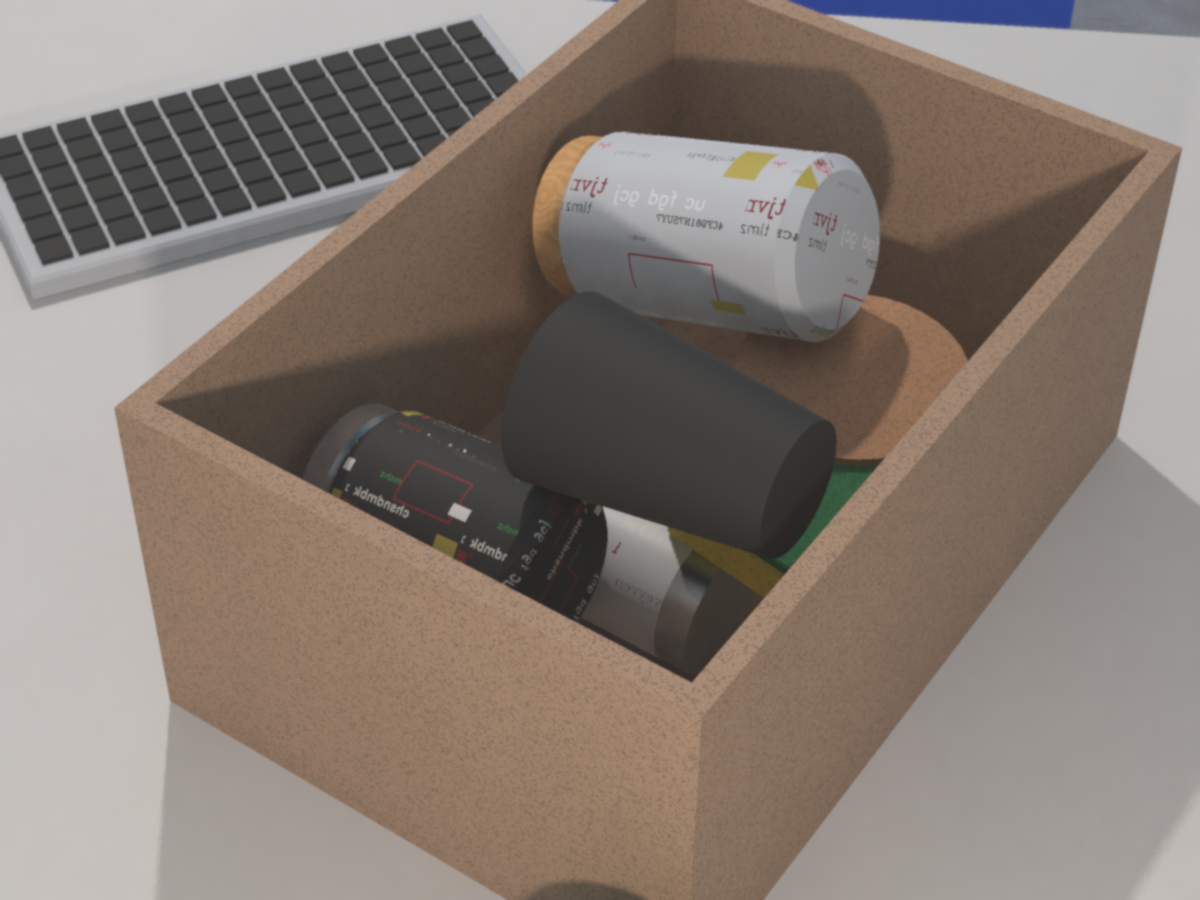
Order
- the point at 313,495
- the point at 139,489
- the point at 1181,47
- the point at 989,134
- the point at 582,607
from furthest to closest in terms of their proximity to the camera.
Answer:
the point at 1181,47 > the point at 989,134 > the point at 582,607 > the point at 139,489 > the point at 313,495

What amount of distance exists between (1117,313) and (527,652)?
13.84 inches

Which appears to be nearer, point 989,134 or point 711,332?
point 989,134

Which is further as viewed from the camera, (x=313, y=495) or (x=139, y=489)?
(x=139, y=489)

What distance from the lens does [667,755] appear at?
2.538 feet

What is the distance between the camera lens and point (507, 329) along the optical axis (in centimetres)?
107.0

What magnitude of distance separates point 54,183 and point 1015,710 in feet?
1.883

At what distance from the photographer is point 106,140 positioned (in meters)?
1.229

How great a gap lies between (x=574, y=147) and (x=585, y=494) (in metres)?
0.202

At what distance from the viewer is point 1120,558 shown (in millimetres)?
1036

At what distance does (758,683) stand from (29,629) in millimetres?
372

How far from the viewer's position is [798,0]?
7.746ft

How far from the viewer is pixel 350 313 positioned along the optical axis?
3.106 ft

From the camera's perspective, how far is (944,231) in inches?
42.00

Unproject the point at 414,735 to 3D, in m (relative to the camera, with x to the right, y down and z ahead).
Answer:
(-0.070, 0.108, 0.867)

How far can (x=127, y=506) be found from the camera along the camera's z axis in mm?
1055

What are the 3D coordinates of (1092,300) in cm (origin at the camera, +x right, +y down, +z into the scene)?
(20.5, -6.2, 95.3)
